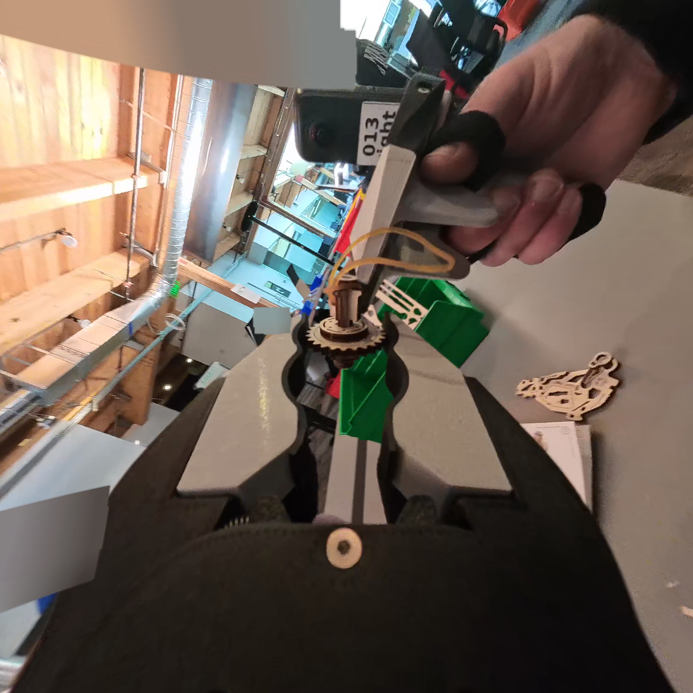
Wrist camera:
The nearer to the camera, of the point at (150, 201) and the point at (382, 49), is the point at (382, 49).
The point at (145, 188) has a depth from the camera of 3.79m.
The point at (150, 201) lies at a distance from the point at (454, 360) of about 4.89m.
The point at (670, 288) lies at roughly 0.24m from the camera.
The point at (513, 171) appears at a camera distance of 0.17m.
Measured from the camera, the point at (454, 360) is 0.44m away.
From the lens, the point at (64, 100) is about 2.54m away.
